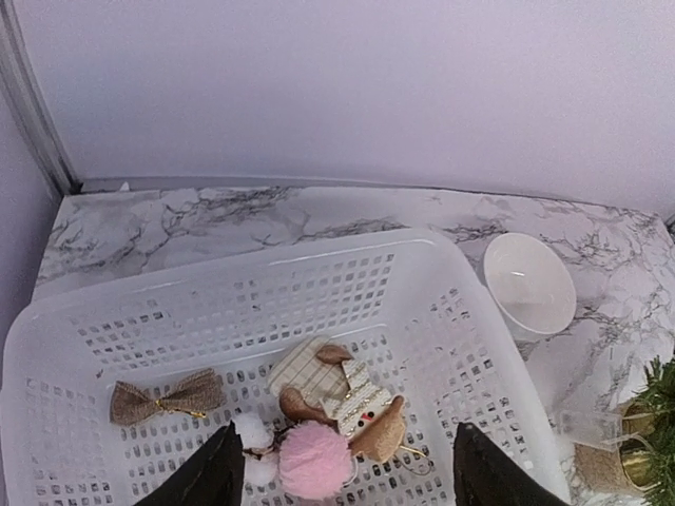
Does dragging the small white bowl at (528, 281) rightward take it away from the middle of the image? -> Yes
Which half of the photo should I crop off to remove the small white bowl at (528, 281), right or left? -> Right
